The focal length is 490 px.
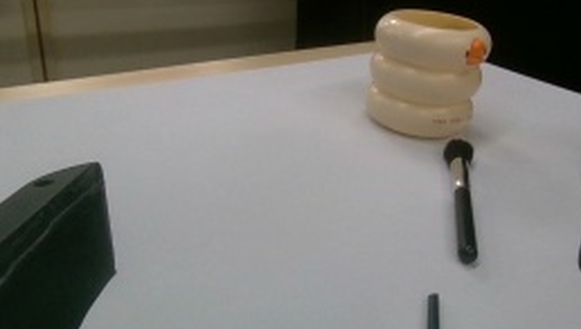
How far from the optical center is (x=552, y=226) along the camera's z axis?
1.094ft

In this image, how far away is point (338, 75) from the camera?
58.0 cm

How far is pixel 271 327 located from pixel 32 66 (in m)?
1.47

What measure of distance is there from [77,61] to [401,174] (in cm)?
140.6

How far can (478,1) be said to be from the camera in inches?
47.45

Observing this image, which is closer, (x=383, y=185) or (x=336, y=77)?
(x=383, y=185)

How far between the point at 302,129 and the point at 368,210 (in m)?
0.13

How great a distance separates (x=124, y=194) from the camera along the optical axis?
0.32 meters

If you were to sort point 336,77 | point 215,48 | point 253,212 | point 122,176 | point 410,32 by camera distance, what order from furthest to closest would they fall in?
1. point 215,48
2. point 336,77
3. point 410,32
4. point 122,176
5. point 253,212

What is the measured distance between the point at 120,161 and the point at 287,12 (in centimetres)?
169.8

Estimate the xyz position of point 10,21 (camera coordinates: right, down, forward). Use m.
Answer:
(-0.783, -0.400, 1.353)

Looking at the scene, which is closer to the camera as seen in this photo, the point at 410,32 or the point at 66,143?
the point at 66,143

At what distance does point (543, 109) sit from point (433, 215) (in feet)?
0.97

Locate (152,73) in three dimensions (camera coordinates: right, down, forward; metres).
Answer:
(-0.168, -0.111, 0.593)

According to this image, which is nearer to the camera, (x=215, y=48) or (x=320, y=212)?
(x=320, y=212)

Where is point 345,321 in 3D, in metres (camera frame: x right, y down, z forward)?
(0.027, 0.077, 0.243)

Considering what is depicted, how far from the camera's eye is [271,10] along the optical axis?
188.5 cm

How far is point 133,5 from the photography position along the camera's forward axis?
5.086ft

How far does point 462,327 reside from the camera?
245 mm

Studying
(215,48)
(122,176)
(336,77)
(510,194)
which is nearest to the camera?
(122,176)

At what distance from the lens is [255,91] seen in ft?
1.67

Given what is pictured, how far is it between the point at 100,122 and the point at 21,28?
3.910 ft

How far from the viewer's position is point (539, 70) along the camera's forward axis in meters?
1.09
